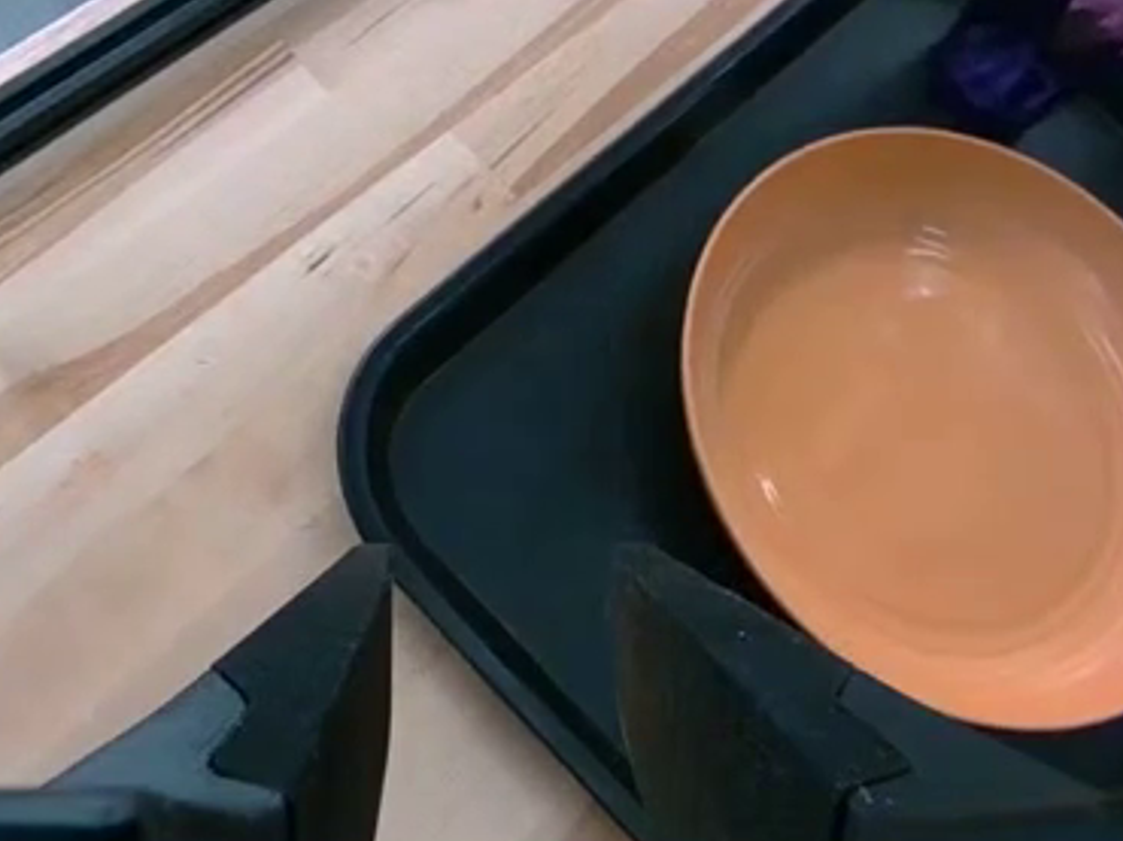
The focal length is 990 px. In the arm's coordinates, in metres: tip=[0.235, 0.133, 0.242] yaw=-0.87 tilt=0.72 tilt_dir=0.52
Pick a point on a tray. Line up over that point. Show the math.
Tray: pixel (514, 423)
Going straight down, the gripper lands at: (340, 728)
Gap right in the picture ≈ 0.065 m
Gap up in the picture ≈ 0.115 m
Picture right, in the arm's axes = (cos(yaw), sin(yaw)) = (cos(-0.87), sin(-0.87)) = (0.645, -0.764)
Picture up, in the arm's axes = (-sin(yaw), cos(yaw)) = (0.764, 0.645)
Move = gap right · picture right + gap up · picture up = 0.065 · (0.645, -0.764) + 0.115 · (0.764, 0.645) = (0.130, 0.025) m
New position = tip + move = (0.235, 0.133) + (0.130, 0.025) = (0.365, 0.158) m
Length of the move = √(0.130² + 0.025²) = 0.132 m
Lined up before moving (within 0.02 m)? 0.132 ≥ 0.02, so no
